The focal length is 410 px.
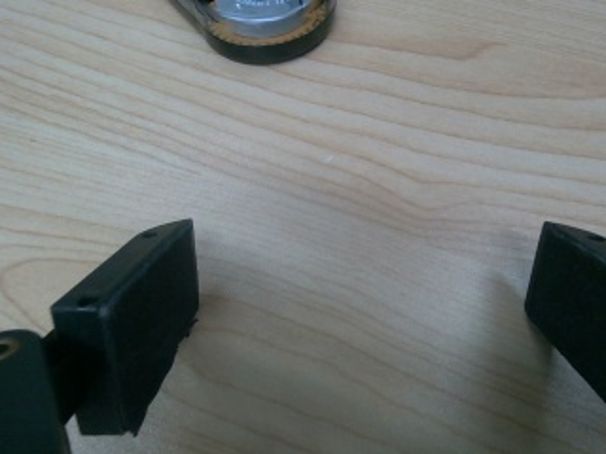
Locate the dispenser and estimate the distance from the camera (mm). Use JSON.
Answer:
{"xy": [266, 23], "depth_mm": 133}

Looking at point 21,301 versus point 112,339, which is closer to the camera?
point 112,339

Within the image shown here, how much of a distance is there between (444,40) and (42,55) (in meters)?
0.14

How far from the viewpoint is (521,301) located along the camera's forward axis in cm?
10.1

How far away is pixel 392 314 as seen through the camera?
10.1 cm

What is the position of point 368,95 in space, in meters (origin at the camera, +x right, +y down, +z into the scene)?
(0.021, -0.043, 0.133)

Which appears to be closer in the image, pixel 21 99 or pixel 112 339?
pixel 112 339

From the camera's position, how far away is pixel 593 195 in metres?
0.11

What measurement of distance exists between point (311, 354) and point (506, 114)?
9.6 centimetres

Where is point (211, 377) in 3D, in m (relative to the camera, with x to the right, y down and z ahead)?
(-0.021, 0.035, 0.096)

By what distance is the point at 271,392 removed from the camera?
9.4cm

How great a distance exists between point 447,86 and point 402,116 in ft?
0.07

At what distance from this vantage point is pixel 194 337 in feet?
0.33

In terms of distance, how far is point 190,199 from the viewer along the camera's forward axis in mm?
118

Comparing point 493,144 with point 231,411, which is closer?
point 231,411

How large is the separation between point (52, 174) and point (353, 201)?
0.291ft

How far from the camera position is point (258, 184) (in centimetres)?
11.9

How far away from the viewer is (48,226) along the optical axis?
0.379 ft
